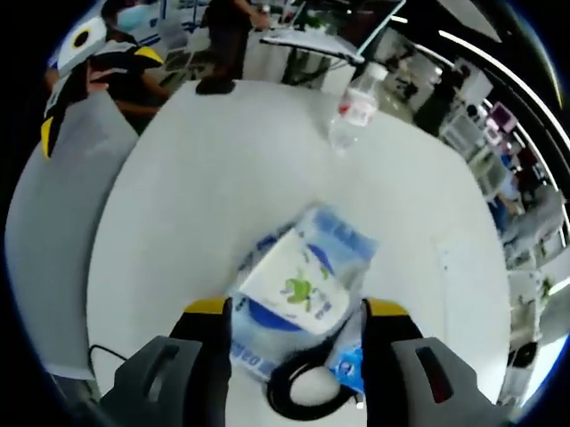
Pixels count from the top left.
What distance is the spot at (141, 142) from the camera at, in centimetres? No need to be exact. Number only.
24
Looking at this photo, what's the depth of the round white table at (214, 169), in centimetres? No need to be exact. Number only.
25
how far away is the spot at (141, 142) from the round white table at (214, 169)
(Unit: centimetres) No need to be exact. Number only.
18
